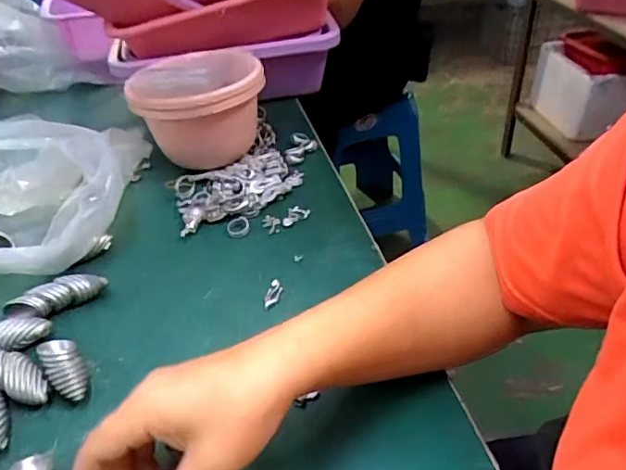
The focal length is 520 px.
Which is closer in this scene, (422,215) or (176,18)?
(176,18)

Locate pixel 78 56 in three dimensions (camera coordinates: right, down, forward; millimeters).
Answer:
(-385, -293, 850)

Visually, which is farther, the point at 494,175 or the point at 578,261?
the point at 494,175

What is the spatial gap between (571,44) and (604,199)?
1.14 m

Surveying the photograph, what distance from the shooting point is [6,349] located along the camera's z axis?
1.338 feet

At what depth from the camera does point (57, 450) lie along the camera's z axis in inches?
13.71

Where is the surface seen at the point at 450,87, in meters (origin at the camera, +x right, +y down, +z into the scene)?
(0.503, -0.538, 1.895)

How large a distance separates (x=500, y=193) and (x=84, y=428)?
1.54 meters

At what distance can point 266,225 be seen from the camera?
52.1 centimetres

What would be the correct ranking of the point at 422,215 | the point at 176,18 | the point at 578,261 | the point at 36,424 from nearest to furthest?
the point at 578,261
the point at 36,424
the point at 176,18
the point at 422,215

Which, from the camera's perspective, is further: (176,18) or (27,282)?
(176,18)

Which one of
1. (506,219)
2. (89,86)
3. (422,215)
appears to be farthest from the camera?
(422,215)

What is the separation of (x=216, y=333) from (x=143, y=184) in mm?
260

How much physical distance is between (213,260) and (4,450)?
21.8 centimetres

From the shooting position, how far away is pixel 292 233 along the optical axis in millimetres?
509

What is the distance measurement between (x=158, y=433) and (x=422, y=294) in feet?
0.56

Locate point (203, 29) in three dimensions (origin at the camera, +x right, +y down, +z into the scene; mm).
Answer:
(-136, -254, 641)

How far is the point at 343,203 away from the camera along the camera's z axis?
546 millimetres

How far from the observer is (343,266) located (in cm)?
47.3

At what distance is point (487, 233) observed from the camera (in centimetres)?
34.0

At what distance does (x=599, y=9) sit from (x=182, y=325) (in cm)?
118.3

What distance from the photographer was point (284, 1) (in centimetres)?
63.0

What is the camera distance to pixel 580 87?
1.37m
